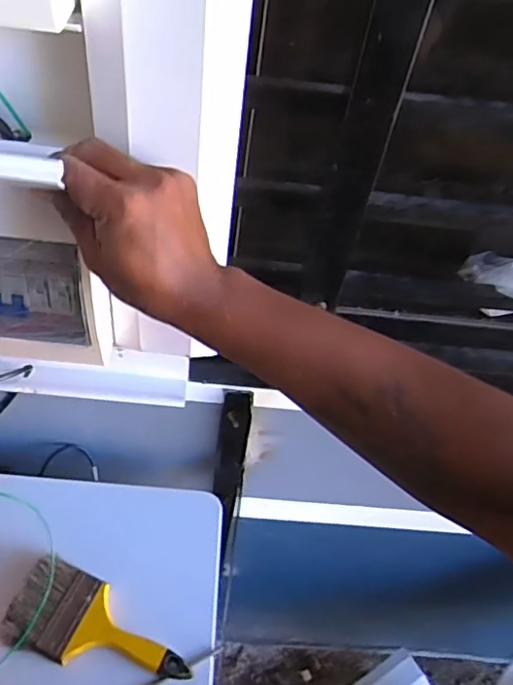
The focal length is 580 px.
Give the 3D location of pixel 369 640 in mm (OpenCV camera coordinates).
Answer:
(270, 718, 1435)

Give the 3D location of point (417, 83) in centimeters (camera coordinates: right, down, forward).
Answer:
(13.4, -21.9, 48.9)

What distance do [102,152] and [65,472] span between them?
0.61m

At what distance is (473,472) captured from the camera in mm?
338

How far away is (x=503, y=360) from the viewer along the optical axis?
670 millimetres

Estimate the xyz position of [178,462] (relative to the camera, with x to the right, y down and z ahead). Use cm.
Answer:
(-11.9, 17.8, 86.4)

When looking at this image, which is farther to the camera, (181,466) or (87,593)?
(181,466)

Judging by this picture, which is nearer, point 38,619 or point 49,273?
point 49,273

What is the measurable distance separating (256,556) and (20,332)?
95.0 cm

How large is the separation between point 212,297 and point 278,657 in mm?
1310

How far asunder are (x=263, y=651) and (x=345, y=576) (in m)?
0.30

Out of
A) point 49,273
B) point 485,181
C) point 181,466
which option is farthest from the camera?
point 181,466

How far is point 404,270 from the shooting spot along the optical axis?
62.0 centimetres

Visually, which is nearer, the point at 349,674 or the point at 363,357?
the point at 363,357

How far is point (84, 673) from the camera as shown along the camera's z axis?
24.48 inches

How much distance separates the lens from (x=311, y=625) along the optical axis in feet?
4.64

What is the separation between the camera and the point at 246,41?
378 mm

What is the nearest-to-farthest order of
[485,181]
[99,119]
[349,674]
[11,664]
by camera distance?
1. [99,119]
2. [485,181]
3. [11,664]
4. [349,674]

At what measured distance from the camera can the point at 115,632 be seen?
0.64 meters

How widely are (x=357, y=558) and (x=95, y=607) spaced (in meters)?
0.76

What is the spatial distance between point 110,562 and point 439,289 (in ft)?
1.72

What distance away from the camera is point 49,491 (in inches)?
30.31

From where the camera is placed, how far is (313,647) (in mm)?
1440
